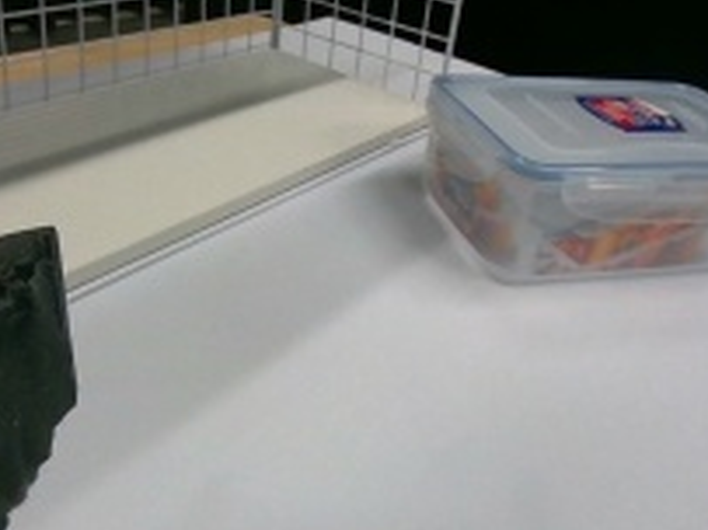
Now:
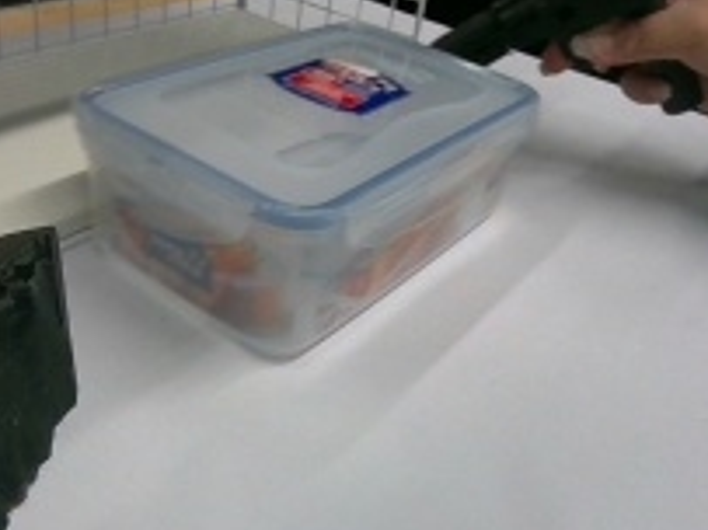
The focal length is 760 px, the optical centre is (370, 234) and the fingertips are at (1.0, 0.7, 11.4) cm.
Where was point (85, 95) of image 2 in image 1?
[127, 135]
